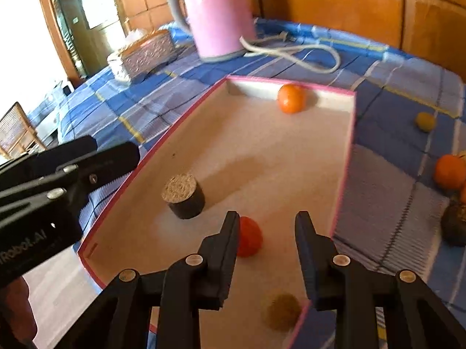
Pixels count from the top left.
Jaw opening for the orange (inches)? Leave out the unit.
1.4

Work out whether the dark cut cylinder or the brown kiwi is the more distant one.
dark cut cylinder

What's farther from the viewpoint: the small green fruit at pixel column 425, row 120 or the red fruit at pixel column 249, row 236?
small green fruit

